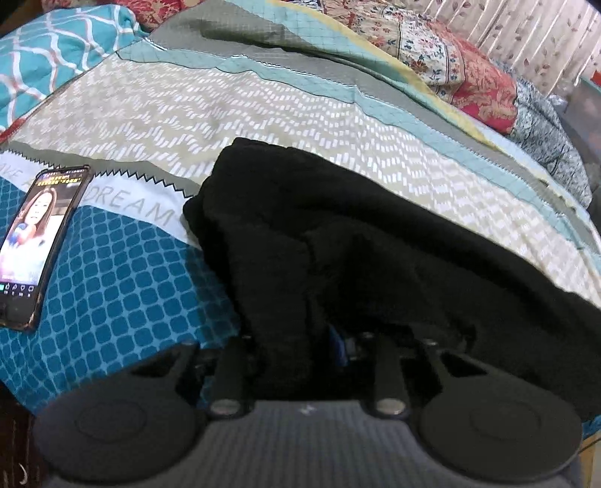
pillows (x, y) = (451,64)
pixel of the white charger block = No white charger block in this image
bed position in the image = (188,105)
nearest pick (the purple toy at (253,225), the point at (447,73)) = Not found
